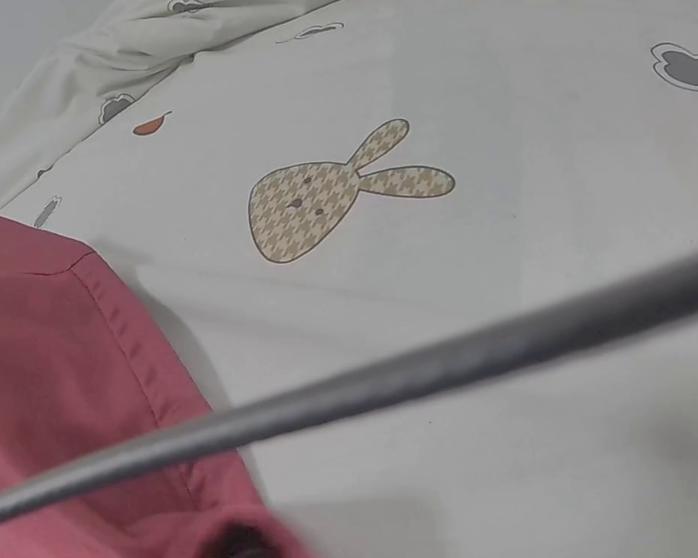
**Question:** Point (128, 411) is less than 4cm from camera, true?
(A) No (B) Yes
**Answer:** A

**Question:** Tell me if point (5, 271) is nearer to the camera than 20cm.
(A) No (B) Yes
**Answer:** B

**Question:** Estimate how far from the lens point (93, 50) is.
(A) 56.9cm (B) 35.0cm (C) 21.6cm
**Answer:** B

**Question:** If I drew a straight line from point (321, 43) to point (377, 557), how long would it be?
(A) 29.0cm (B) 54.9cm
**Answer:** A

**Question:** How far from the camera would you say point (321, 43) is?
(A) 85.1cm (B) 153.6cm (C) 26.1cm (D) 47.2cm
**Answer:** C

